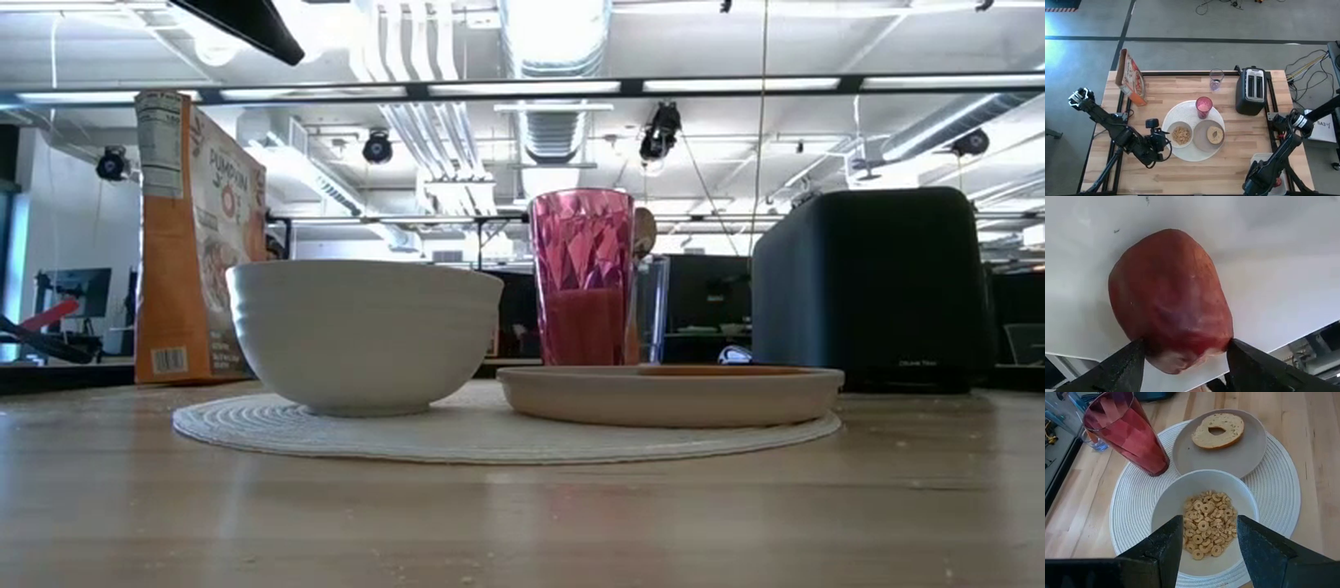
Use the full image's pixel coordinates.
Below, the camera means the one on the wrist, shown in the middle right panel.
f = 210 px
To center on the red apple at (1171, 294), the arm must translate left.
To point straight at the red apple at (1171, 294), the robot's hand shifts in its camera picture up.
